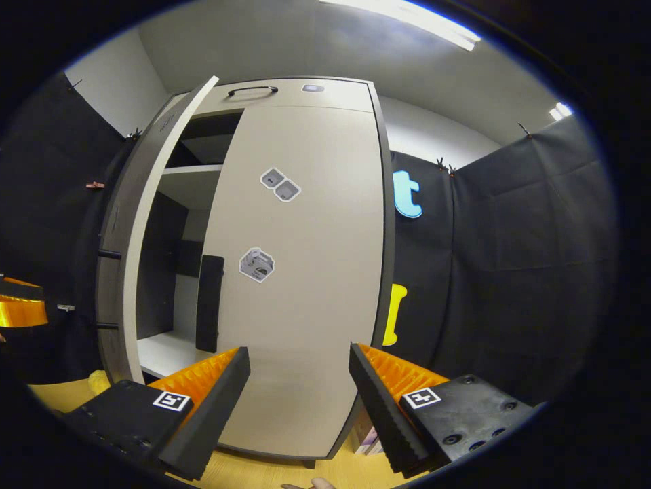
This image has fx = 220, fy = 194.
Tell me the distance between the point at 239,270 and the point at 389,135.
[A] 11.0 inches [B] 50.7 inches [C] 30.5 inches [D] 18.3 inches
B

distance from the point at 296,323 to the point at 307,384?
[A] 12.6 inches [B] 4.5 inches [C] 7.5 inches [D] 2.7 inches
B

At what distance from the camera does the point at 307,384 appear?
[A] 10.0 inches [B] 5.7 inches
A

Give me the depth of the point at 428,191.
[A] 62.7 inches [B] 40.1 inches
B

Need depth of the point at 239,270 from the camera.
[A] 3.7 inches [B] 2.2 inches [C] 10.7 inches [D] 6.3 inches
C

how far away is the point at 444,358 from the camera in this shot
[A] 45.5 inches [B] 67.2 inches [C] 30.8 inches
C

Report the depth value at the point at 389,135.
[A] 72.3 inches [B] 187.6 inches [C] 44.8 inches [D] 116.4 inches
C

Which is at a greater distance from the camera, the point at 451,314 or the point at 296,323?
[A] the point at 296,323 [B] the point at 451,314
B

